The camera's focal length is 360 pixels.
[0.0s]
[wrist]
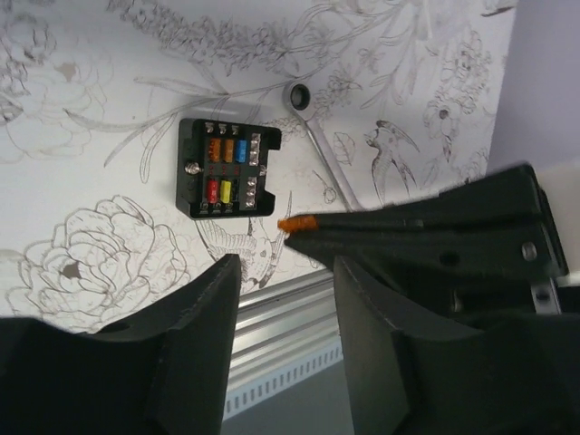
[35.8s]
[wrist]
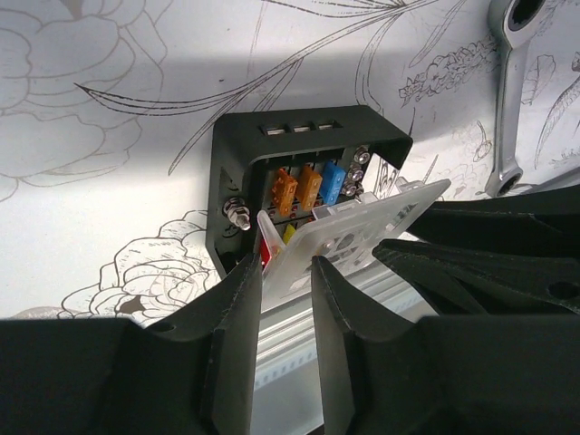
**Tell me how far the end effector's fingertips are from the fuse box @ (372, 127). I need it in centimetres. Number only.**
7.5

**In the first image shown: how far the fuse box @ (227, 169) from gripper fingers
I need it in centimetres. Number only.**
18.9

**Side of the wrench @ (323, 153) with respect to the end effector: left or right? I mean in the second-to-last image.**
right

